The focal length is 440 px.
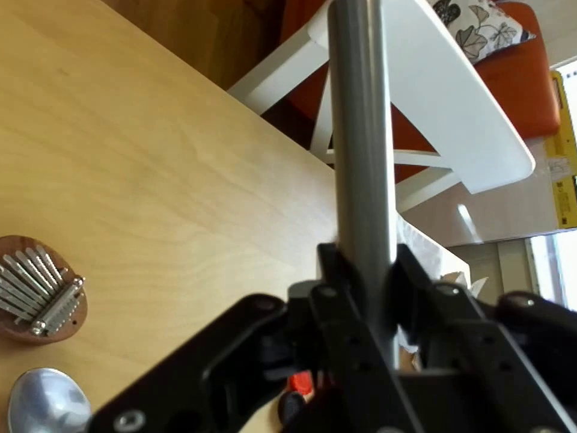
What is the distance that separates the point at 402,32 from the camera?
44.1 cm

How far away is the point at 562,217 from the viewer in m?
1.818

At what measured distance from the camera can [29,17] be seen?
0.970ft

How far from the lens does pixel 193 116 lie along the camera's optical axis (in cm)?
38.7

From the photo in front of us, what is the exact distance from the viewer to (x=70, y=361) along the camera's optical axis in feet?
0.864

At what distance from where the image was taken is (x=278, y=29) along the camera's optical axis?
74.40 inches

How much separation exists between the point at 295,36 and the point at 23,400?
387 millimetres

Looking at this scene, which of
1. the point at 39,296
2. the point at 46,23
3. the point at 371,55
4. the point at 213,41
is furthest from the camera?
the point at 213,41

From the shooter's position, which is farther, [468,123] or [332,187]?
[468,123]

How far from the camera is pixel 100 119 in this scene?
0.318 metres

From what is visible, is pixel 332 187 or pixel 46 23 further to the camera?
pixel 332 187

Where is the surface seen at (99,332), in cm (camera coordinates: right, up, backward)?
(-12.1, -7.4, -28.0)

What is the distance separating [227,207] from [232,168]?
0.040 meters

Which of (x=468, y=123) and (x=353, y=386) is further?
(x=468, y=123)

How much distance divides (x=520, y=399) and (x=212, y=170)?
1.105 ft

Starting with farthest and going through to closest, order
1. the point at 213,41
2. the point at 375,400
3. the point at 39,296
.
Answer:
the point at 213,41 → the point at 39,296 → the point at 375,400

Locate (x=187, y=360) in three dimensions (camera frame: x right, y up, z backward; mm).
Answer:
(-23, -32, -98)

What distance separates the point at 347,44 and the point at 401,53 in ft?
1.192

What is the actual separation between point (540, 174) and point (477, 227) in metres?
0.336

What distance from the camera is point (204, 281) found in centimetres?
35.2

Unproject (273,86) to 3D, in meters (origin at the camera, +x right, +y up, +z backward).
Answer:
(-0.017, 0.141, -0.478)

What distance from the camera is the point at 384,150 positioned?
0.146 meters
